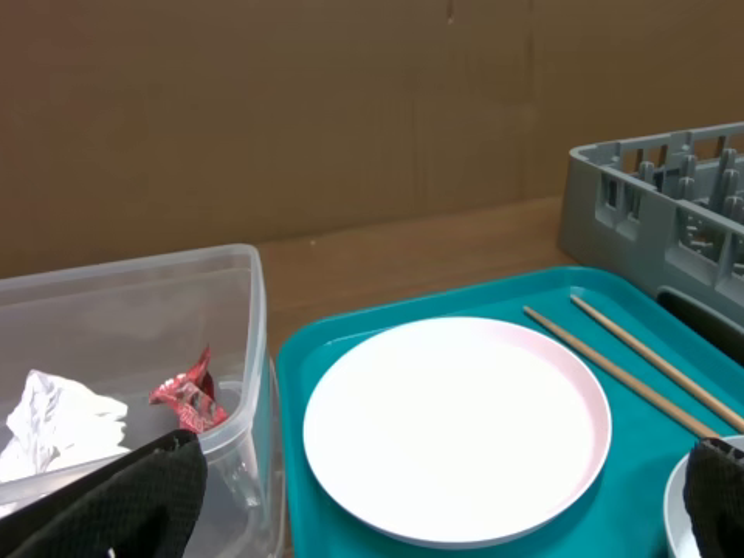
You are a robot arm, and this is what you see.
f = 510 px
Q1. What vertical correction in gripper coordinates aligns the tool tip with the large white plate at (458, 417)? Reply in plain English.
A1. Move 5.9 inches down.

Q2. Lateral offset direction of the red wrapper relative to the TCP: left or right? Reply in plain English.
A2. Pretty sure it's left.

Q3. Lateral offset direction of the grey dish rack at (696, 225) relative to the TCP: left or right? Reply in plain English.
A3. Pretty sure it's right.

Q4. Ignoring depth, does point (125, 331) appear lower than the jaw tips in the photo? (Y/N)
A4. N.

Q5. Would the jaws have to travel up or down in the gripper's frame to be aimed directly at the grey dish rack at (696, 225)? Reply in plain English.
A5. Go down.

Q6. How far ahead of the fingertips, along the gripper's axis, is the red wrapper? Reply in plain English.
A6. Still 6.1 inches.

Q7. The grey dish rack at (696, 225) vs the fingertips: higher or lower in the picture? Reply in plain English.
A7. The grey dish rack at (696, 225) is higher in the picture.

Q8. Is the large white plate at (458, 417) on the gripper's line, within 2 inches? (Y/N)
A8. N.

